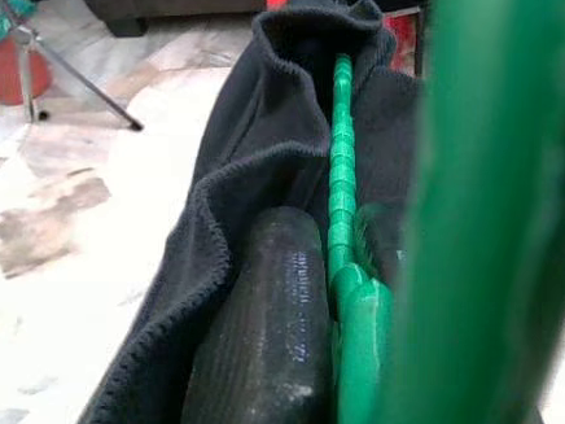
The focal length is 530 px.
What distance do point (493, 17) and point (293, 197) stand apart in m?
0.06

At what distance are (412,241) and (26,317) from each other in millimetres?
1265

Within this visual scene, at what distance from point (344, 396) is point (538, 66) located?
4.6 centimetres

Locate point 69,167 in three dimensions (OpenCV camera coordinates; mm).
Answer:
(-584, -121, 1462)

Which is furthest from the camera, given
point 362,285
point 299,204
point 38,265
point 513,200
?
point 38,265

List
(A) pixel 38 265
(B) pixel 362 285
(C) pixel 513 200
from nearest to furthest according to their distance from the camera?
(C) pixel 513 200, (B) pixel 362 285, (A) pixel 38 265

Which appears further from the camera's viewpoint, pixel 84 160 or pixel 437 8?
pixel 84 160

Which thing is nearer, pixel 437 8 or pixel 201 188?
pixel 437 8

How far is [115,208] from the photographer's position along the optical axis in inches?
52.00

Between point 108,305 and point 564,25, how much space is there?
3.875 ft

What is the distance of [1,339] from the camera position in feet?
3.75

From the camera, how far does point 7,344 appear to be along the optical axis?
113.3cm

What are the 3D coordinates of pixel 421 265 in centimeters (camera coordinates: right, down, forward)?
(1.6, 0.6, 5.9)

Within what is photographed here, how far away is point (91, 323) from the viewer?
111.9cm

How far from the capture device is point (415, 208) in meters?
0.06

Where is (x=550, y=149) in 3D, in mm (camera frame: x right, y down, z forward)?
(25, -6, 48)

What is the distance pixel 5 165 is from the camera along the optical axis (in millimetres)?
1533

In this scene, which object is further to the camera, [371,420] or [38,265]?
[38,265]

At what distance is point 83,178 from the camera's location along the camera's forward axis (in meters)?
1.42

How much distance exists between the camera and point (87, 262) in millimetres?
1229

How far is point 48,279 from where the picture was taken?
48.05 inches

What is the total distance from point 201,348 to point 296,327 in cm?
1.3

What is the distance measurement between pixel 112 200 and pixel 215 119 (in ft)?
4.10
